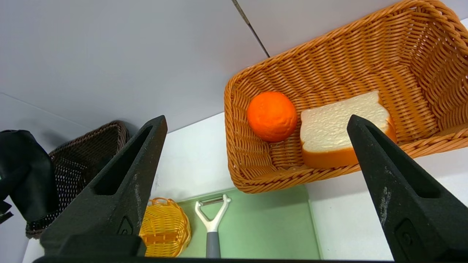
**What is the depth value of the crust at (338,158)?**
249 mm

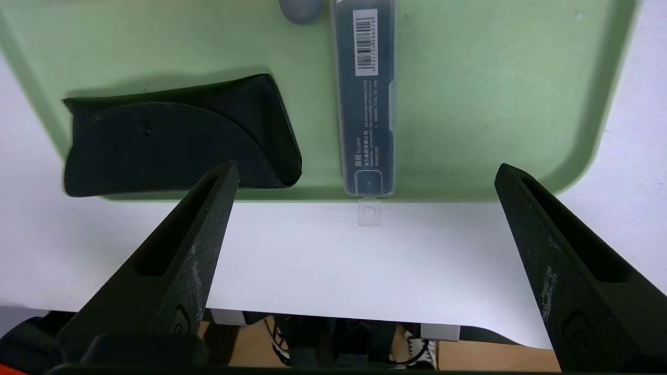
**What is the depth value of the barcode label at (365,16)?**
180 mm

